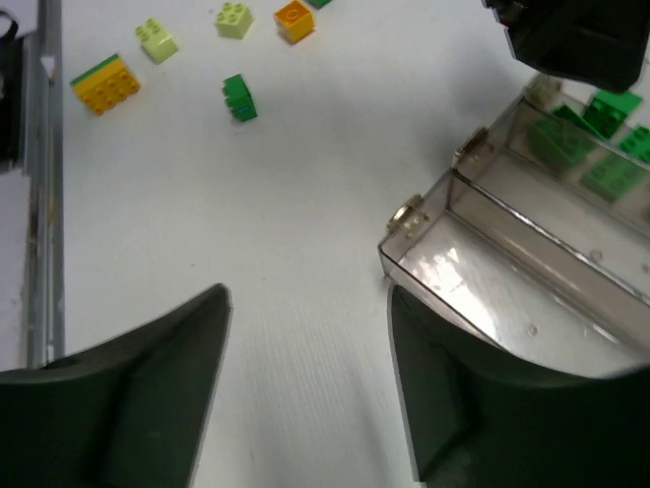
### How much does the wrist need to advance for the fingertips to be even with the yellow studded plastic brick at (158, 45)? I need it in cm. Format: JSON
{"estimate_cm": 39.8}

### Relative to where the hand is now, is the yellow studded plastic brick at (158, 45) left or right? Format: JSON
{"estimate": "left"}

